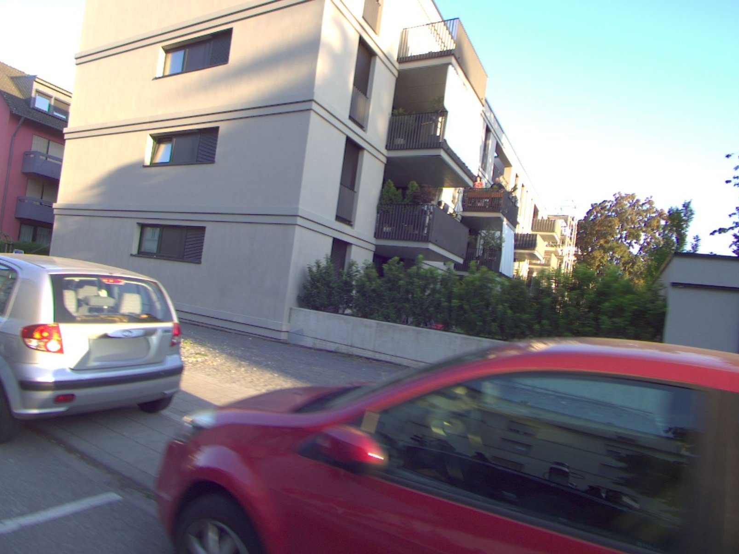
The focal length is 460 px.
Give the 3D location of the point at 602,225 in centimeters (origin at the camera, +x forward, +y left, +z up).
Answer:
(5113, -2535, 541)

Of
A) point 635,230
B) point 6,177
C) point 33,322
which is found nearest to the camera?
point 33,322

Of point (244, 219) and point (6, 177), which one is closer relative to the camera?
point (244, 219)

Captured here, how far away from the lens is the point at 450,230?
1583 centimetres

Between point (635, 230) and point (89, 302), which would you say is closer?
point (89, 302)

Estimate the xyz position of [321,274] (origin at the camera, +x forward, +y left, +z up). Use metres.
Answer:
(11.55, 1.24, 0.06)

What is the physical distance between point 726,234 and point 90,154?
25321 mm

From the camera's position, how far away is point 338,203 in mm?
13521

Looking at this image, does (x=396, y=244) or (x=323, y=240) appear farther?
(x=396, y=244)

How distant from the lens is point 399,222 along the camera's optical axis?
1499 centimetres

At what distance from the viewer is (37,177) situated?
94.2ft

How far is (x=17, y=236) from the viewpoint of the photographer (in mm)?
27912

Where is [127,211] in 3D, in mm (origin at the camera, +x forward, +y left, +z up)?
(15119, 8208, 2135)

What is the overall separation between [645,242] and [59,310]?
60.2 meters

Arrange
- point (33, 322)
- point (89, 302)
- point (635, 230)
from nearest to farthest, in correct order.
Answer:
point (33, 322) → point (89, 302) → point (635, 230)

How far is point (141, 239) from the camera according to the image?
15.0m

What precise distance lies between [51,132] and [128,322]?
108 feet

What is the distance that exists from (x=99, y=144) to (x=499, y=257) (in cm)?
1784

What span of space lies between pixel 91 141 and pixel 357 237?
10.9 metres

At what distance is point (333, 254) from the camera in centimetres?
1366

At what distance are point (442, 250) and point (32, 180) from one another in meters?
27.9

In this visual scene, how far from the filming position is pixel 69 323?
11.7 ft

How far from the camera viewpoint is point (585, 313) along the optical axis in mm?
8639
